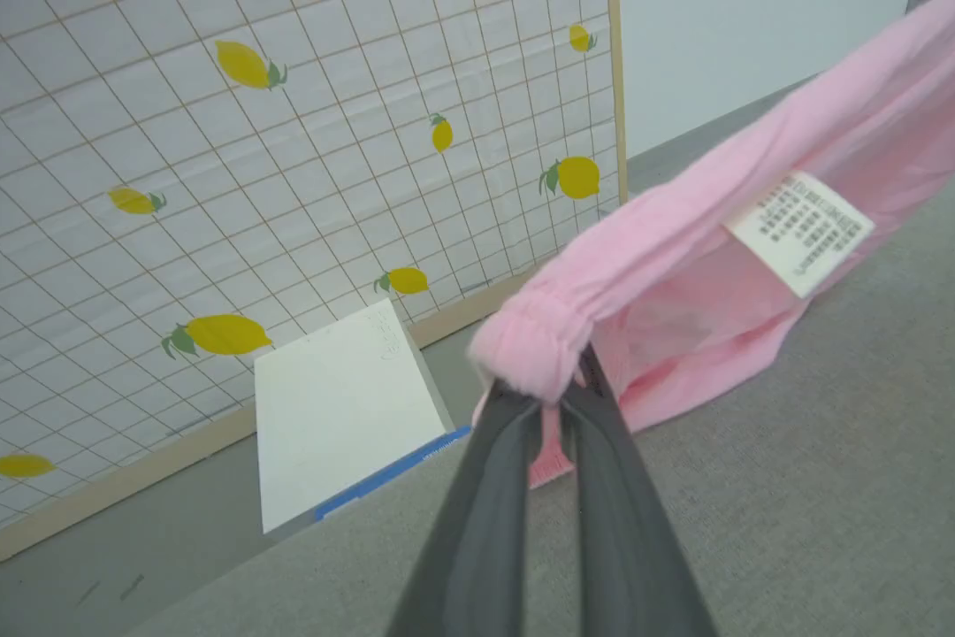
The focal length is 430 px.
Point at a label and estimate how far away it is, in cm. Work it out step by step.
Location: (802, 228)
Endpoints: (768, 194), (839, 263)
Span in the image = √((839 − 768)² + (263 − 194)²) = 99 px
True span ≈ 2.4 cm
Distance from the camera = focal length × true span ÷ span in the image = 430 × 2.4 ÷ 99 = 10.4 cm
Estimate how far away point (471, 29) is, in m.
0.537
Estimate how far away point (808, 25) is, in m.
1.034
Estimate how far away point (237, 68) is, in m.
0.448
